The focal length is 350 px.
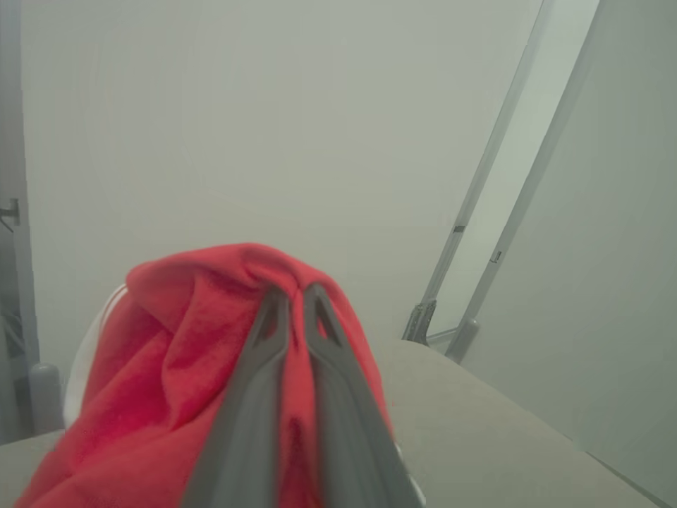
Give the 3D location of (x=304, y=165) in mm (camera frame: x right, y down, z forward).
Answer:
(-61, -157, 617)

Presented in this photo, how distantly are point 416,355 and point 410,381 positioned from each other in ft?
0.288

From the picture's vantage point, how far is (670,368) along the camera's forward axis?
0.709 meters

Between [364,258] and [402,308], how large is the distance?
0.280 m

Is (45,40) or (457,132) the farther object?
(457,132)

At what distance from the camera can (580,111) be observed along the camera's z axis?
83.1 centimetres

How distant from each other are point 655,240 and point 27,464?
1027mm

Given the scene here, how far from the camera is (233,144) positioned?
0.522 meters

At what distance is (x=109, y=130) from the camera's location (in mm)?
411

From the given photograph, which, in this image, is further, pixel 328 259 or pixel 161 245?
pixel 328 259

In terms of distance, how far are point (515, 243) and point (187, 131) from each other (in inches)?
32.50

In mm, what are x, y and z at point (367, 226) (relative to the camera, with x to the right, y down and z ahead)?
(63, -61, 787)

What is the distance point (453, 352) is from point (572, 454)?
0.598m

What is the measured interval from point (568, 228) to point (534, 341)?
0.946 ft

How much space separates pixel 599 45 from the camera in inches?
31.43

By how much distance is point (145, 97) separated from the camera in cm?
42.3

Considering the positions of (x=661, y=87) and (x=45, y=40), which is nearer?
(x=45, y=40)

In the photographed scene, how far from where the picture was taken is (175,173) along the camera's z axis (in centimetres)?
48.2

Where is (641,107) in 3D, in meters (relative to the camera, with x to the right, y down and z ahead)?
(0.616, -0.298, 0.747)

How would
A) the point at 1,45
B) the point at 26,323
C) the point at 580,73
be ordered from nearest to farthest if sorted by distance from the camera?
the point at 1,45 → the point at 26,323 → the point at 580,73

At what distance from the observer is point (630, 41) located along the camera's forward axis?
75.7 centimetres

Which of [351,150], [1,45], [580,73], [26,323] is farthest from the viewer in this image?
[580,73]

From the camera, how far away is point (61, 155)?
0.387 meters
